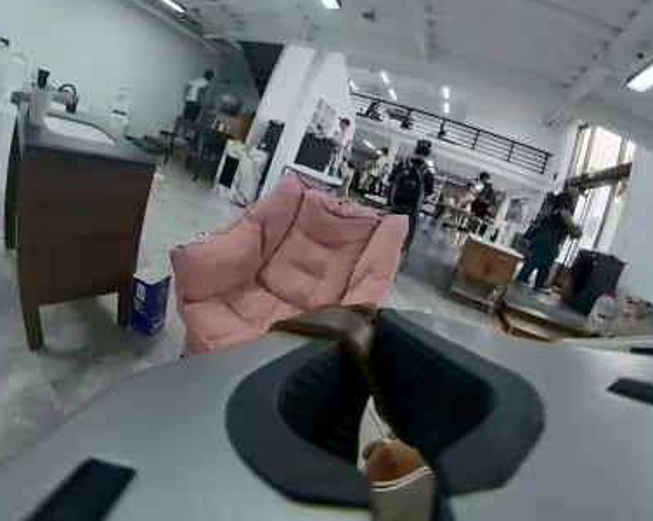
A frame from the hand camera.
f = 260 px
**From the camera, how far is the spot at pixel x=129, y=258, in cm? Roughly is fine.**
Close to 96 centimetres.

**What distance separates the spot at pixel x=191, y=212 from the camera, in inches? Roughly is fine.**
Close to 103 inches.

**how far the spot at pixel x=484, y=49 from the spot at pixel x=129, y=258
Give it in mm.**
I'd say 3533 millimetres.

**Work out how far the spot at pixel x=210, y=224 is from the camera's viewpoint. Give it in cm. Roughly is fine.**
I'd estimate 254 centimetres.

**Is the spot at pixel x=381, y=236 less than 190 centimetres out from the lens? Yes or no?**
Yes

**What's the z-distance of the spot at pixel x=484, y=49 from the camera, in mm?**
That's 1911 millimetres.

